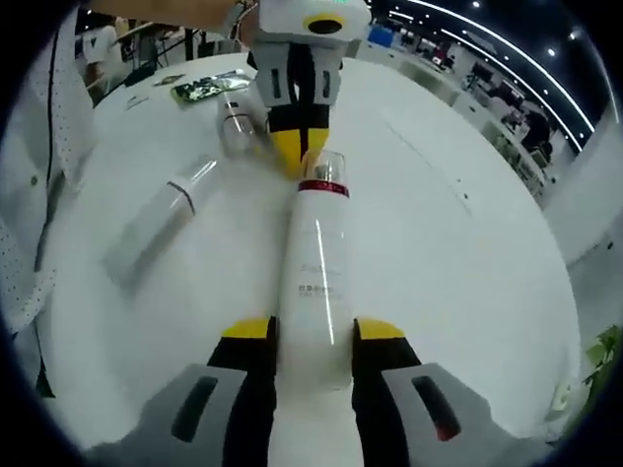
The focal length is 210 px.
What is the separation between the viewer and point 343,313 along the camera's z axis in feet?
0.335

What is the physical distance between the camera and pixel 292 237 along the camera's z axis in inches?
4.99

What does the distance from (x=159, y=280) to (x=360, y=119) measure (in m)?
0.331

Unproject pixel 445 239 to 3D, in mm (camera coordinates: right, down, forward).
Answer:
(145, 8, 194)

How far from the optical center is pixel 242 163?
0.624 feet

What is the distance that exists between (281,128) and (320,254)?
11.1 cm

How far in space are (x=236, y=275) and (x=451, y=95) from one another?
3769mm

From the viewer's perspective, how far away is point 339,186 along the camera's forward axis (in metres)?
0.145

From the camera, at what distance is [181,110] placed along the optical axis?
0.228 m

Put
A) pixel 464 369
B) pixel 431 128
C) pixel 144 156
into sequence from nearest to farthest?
pixel 464 369 < pixel 144 156 < pixel 431 128

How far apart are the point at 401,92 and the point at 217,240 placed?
0.626 metres

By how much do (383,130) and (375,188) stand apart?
0.485 feet

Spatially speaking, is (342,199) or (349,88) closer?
(342,199)

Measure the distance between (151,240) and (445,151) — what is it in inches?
17.39

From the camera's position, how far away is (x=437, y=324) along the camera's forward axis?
14.4cm

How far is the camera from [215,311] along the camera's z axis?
12.1cm

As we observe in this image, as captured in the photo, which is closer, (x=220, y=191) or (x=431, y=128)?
(x=220, y=191)

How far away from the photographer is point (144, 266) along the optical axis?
120 millimetres

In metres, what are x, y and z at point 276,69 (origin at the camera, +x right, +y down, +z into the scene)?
(-0.029, -0.131, 0.127)

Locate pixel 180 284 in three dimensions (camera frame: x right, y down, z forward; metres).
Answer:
(-0.092, 0.036, 0.124)

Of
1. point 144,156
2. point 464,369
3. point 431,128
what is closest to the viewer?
point 464,369

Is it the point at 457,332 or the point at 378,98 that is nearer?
the point at 457,332

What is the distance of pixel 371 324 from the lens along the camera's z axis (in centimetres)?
9.4
